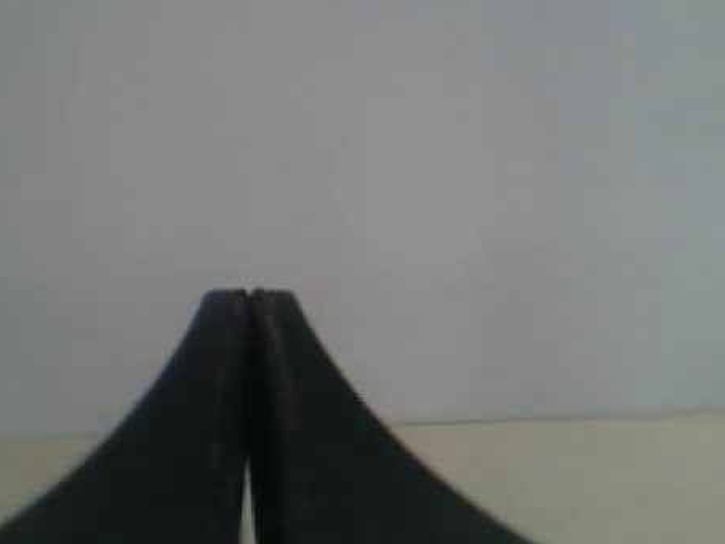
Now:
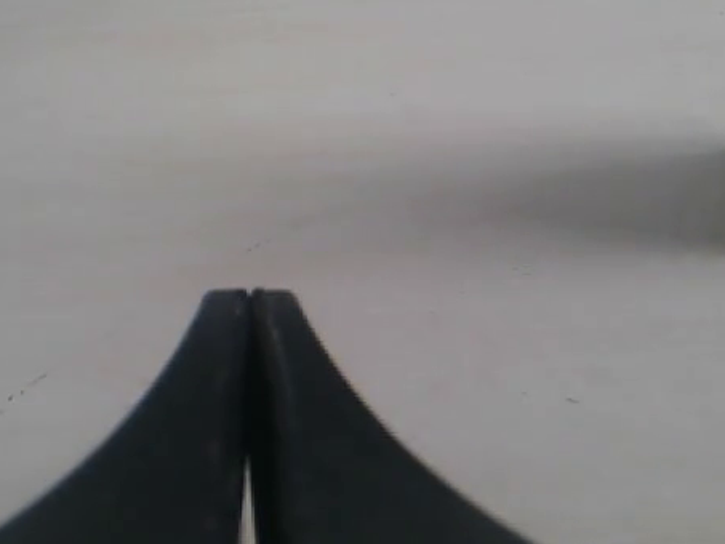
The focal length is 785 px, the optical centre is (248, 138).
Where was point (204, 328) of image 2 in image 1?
on the gripper
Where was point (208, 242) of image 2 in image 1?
out of view
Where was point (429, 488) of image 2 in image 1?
on the gripper
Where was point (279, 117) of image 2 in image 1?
out of view
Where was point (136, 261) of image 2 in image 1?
out of view
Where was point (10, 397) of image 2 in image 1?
out of view
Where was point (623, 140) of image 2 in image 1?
out of view
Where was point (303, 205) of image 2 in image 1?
out of view
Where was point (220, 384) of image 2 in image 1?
on the gripper
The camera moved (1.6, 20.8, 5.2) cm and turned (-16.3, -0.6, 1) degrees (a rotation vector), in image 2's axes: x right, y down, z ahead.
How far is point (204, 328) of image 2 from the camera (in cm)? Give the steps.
Match in image 1: it moves with the camera, so can't triangulate
Depth by eye ≈ 10.1 cm
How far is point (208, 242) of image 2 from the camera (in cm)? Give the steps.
Match in image 1: out of view, so can't triangulate
Depth by eye ≈ 38.9 cm
